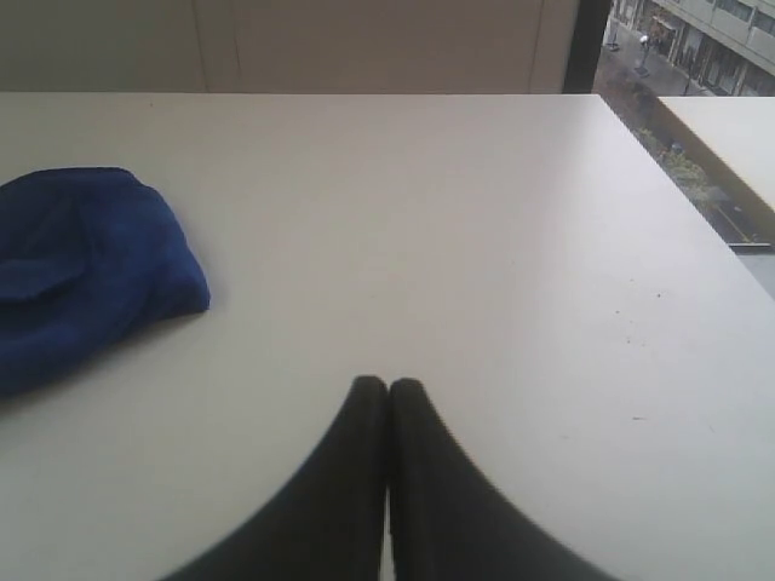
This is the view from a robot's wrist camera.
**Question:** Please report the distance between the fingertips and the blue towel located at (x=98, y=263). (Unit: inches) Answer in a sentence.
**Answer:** The distance from the fingertips to the blue towel is 12.5 inches.

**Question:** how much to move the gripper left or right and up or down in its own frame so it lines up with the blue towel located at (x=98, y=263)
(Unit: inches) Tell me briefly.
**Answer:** You'd move 7.0 inches to the left and 2.3 inches down.

